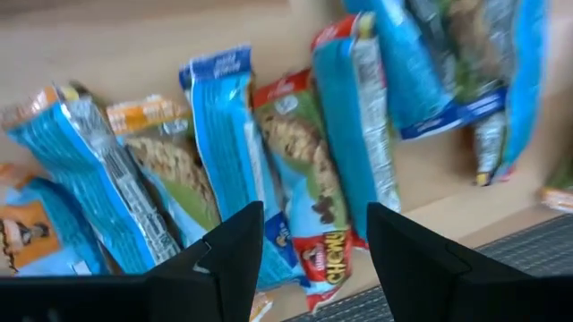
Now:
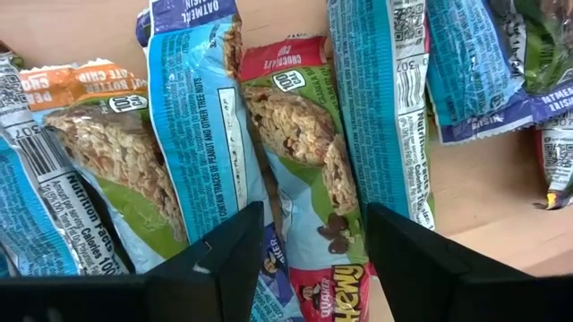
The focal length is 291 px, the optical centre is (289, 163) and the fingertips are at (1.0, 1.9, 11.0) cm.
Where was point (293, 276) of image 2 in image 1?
[296, 244]
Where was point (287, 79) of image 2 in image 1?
[285, 102]
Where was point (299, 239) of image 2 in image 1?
[298, 215]
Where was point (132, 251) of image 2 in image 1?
[184, 227]
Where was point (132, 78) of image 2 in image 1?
[176, 107]
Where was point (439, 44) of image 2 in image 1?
[390, 74]
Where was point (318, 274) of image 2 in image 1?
[313, 240]
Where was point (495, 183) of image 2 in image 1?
[443, 168]
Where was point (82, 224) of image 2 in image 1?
[146, 210]
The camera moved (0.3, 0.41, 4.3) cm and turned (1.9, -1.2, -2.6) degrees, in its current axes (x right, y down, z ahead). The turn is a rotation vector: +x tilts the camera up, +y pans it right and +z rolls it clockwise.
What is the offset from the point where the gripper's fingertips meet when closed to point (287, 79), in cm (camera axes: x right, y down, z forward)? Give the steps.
Match in image 1: (285, 102)
Lens distortion: small
Without the rotation = (285, 102) rotated by (-1.9, 1.2, 2.6) degrees = (294, 112)
Parallax in y = 112 − 79 = 33 px
Pixels from centre = 112 − 163 = -51 px
Depth = (focal length × move down − pixels from centre × move ahead) ÷ parallax = (291 × 0.41 − (-51) × 4.3) ÷ 33 = (119.31 − (-219.3)) ÷ 33 = 338.61 ÷ 33 = 10.3 cm
Right of the camera = (x − centre x) × depth ÷ focal length = (287 − 289) × 10.3 ÷ 291 = -0.1 cm
Down from the camera = (y − centre y) × depth ÷ focal length = (79 − 163) × 10.3 ÷ 291 = -3.0 cm
Offset = (right, down, depth) − fingertips = (-0.1, -3.0, 10.3) − (1.0, 1.9, 11.0) = (-1.1, -4.9, -0.7) cm
Would closing now pinch that exact spot? no
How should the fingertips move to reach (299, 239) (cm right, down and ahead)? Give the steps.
Match in image 1: (298, 215)
Lens distortion: small, but the point shifts too little to triangulate reliably
Depth ≈ 10.6 cm
Right of the camera = (x − centre x) × depth ÷ focal length = (299 − 289) × 10.6 ÷ 291 = 0.4 cm
Down from the camera = (y − centre y) × depth ÷ focal length = (239 − 163) × 10.6 ÷ 291 = 2.8 cm
Offset = (right, down, depth) − fingertips = (0.4, 2.8, 10.6) − (1.0, 1.9, 11.0) = (-0.6, 0.9, -0.4) cm
Would closing now pinch that exact spot? yes
